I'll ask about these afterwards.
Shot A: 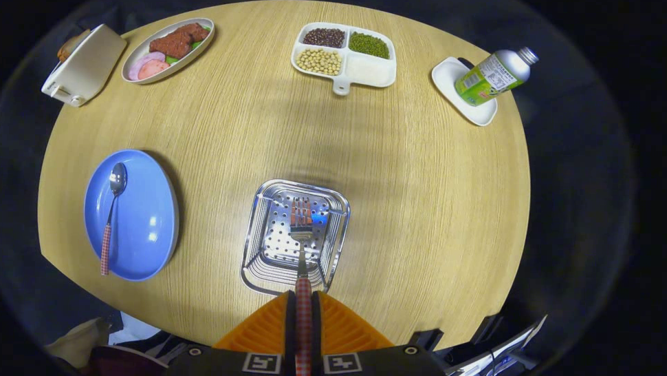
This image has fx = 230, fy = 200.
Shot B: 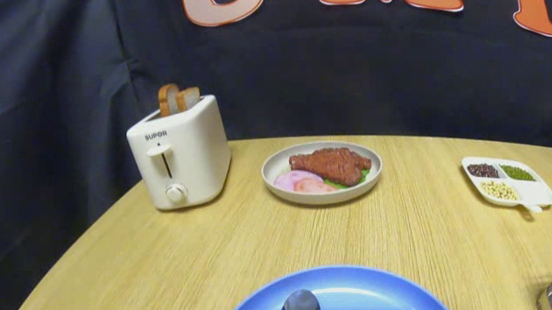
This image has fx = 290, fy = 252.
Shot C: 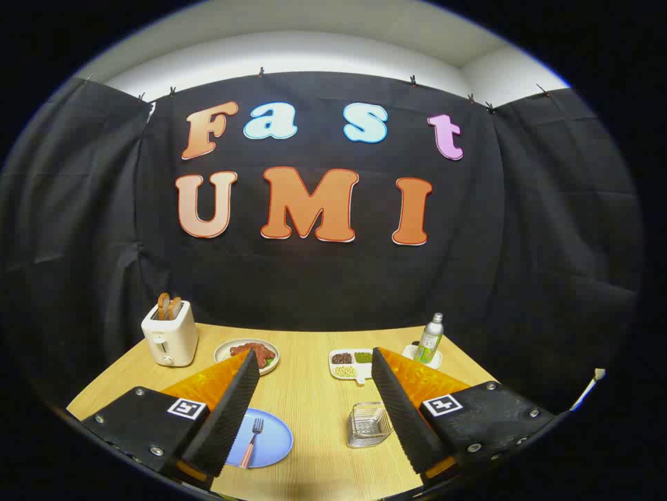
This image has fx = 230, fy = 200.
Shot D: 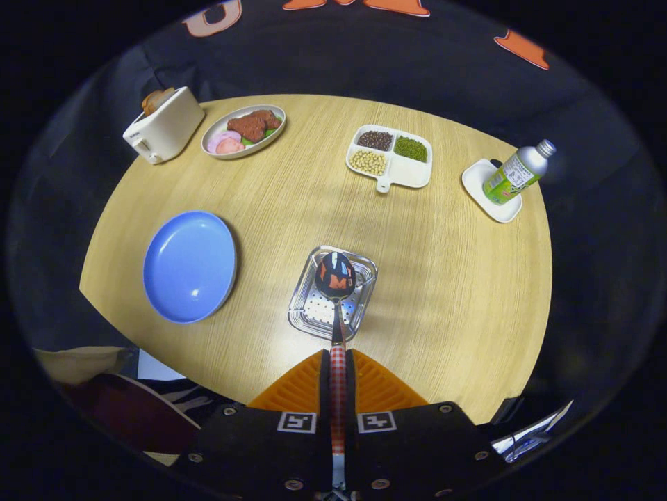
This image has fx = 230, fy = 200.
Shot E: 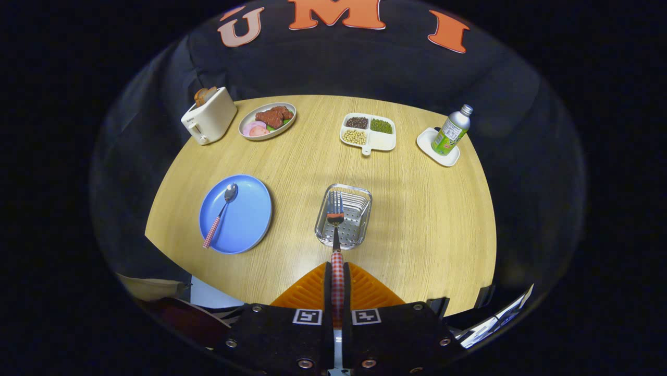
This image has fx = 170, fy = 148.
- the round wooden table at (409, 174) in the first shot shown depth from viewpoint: 280 mm
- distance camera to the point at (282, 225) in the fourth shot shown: 349 mm
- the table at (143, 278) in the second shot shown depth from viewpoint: 306 mm
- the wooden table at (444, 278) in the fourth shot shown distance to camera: 308 mm
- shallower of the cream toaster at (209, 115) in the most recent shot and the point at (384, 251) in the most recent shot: the point at (384, 251) in the most recent shot
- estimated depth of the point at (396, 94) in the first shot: 293 mm
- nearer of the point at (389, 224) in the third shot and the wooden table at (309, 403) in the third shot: the wooden table at (309, 403) in the third shot
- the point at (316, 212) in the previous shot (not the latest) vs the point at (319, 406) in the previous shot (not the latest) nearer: the point at (319, 406) in the previous shot (not the latest)
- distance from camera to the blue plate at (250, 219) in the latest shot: 334 mm
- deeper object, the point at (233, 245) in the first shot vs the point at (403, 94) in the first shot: the point at (403, 94) in the first shot
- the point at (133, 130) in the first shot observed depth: 240 mm
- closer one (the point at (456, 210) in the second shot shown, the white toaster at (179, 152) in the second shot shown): the point at (456, 210) in the second shot shown
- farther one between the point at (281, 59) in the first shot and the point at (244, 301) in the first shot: the point at (281, 59) in the first shot
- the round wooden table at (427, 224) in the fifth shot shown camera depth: 327 mm
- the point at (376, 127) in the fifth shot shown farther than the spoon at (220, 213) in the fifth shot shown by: 107 mm
